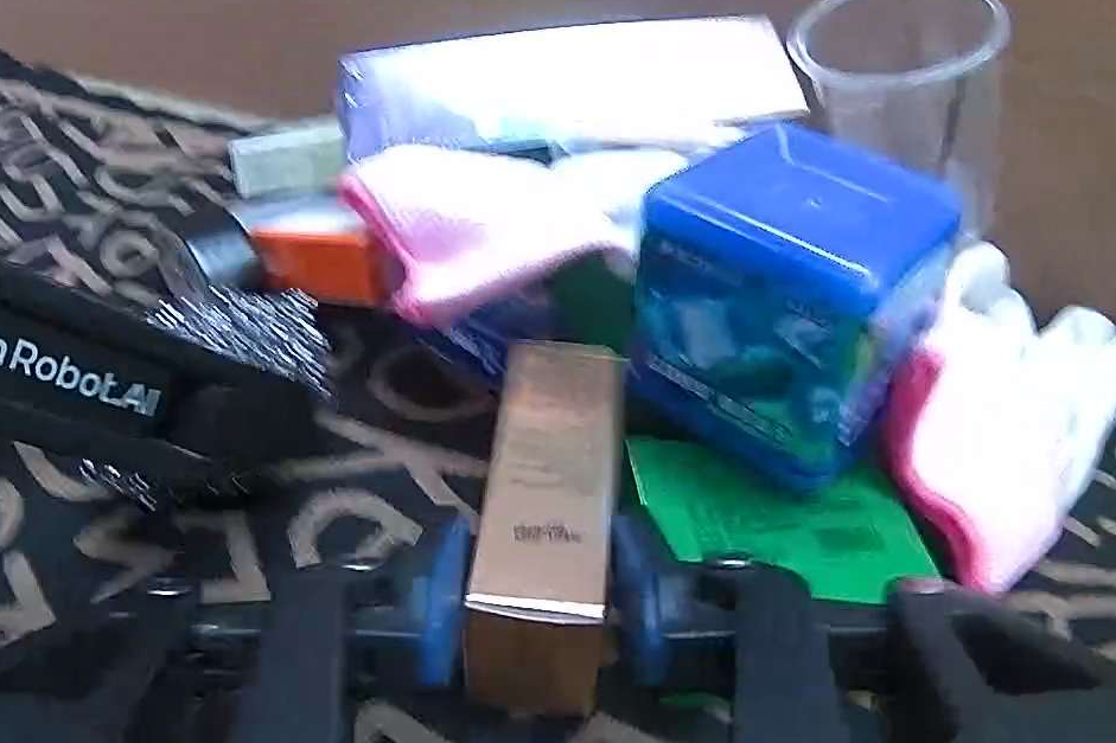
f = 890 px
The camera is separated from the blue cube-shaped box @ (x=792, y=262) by 15.6 cm.
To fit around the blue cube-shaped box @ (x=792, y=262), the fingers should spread 5.9 cm.
